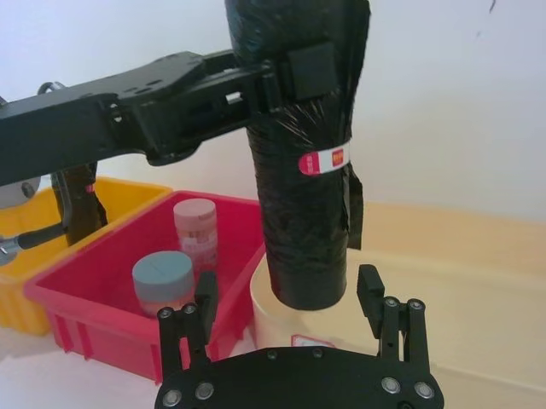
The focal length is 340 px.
Please tell me whether the point at 232,255 or the point at 172,259 is farther from the camera. The point at 232,255.
Quick one: depth of the point at 100,239? Approximately 13.8 inches.
Estimate the camera's range to the point at 455,308. Approximately 14.5 inches.
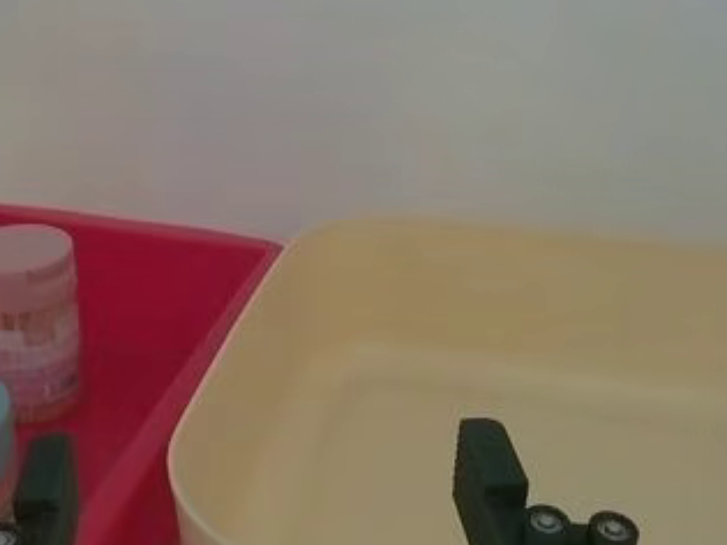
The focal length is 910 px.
Please tell me whether the point at 407,527 or the point at 684,174 is farther from the camera. The point at 684,174.
Quick one: depth of the point at 238,105? Approximately 19.5 inches.
Estimate the camera's range to the point at 624,296. Approximately 17.6 inches.
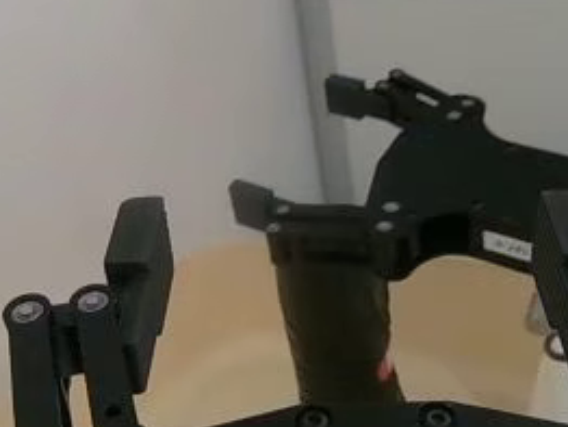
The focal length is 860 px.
Please tell me whether the point at 122,14 or the point at 133,337 is farther from the camera. The point at 122,14.
Quick one: depth of the point at 480,391? Approximately 19.9 inches.
Estimate the camera's range to the point at 441,272. Approximately 20.0 inches.
